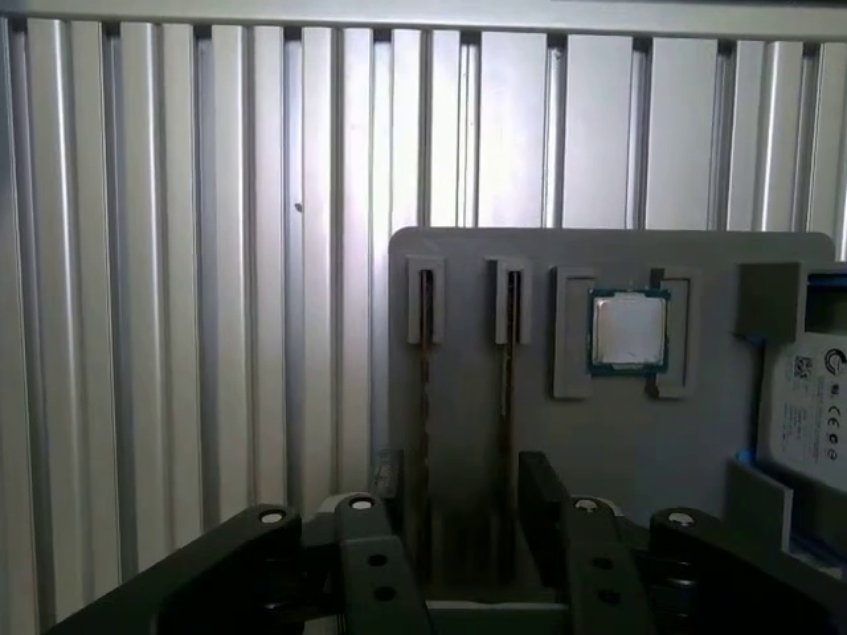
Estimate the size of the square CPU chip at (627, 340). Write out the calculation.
True size ~ 3.7 cm
Edges: (627, 374), (629, 290)
Size in the image = sqrt((629 - 627)**2 + (374 - 290)**2) = 84 px
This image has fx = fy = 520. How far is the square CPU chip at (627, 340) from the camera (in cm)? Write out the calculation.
Depth = focal length * true size / size in the image = 520 * 3.7 / 84 = 22.9 cm
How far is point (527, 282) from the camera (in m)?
0.213
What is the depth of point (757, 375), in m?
0.242
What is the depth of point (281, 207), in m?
0.237
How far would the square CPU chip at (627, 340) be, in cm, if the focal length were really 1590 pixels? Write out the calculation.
Depth = focal length * true size / size in the image = 1590 * 3.7 / 84 = 70.0 cm
